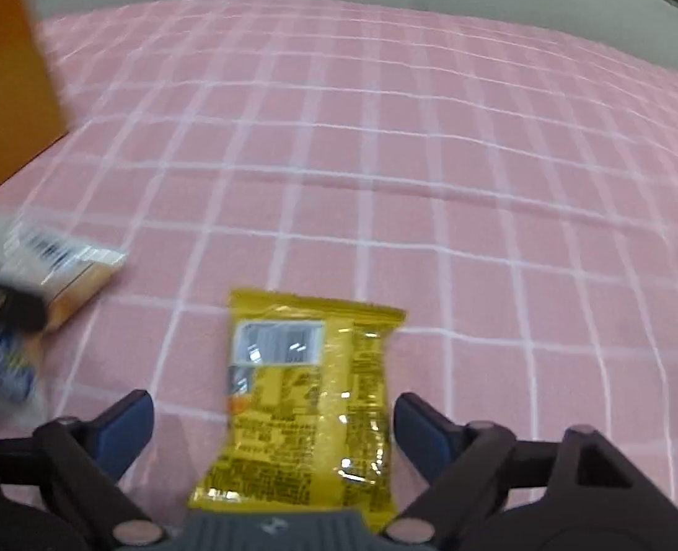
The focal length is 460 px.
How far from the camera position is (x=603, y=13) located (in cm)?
51.6

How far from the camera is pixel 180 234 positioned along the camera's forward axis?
0.222m

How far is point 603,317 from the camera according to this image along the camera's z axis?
0.678 ft

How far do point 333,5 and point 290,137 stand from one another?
0.878 feet

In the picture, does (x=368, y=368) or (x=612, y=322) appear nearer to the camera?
(x=368, y=368)

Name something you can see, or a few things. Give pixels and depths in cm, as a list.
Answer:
- yellow snack packet (313, 386): 14.9 cm

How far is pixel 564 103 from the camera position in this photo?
1.078 feet

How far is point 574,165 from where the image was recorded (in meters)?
0.277

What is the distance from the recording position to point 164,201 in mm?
236

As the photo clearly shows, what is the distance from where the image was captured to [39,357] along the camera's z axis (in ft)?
0.558

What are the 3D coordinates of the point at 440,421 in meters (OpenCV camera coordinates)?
(0.027, 0.037, 0.113)

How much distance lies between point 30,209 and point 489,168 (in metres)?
0.277

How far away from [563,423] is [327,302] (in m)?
0.113

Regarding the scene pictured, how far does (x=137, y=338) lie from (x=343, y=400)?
0.097 meters

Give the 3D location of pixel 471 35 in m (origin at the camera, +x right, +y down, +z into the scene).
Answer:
(0.136, -0.233, 0.398)

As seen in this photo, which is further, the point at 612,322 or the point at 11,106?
the point at 11,106

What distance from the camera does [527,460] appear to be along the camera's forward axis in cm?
8.4

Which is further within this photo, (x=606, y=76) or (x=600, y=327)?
(x=606, y=76)
